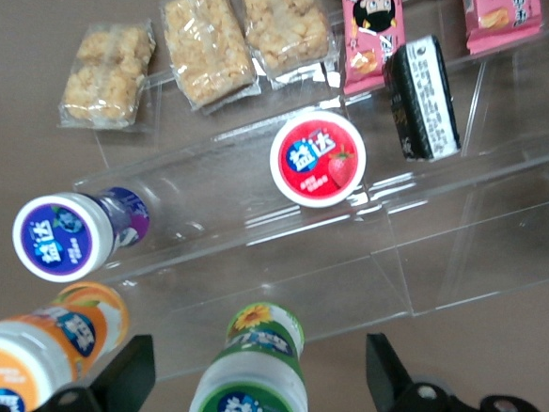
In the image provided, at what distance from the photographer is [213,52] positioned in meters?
0.329

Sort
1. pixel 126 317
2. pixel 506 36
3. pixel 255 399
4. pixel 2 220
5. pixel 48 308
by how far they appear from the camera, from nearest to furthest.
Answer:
pixel 255 399
pixel 48 308
pixel 126 317
pixel 506 36
pixel 2 220

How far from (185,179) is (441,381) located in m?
0.360

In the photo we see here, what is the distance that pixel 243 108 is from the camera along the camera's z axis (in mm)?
372

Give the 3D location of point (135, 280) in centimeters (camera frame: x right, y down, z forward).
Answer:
(-9.7, 5.2, 25.5)

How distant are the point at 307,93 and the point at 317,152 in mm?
176

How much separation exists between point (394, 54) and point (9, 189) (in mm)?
417

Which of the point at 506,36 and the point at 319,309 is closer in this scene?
the point at 319,309

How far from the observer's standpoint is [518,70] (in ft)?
1.137

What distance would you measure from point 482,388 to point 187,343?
0.340m

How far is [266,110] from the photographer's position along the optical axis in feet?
1.212

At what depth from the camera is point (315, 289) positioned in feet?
0.806

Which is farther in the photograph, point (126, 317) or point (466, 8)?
point (466, 8)

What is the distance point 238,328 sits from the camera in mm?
216

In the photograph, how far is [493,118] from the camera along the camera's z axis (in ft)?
1.162

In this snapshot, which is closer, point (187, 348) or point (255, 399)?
point (255, 399)

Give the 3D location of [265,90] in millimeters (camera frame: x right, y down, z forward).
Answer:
(-9, -115, 366)

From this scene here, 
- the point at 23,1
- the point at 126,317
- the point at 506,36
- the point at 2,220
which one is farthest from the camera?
the point at 2,220

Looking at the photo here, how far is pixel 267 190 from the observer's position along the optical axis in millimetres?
380

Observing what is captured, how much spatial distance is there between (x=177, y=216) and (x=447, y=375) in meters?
0.347

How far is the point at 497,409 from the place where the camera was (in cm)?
8.5

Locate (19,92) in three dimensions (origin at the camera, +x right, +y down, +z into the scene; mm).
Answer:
(-271, -120, 392)

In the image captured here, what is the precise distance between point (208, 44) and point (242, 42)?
0.033 m
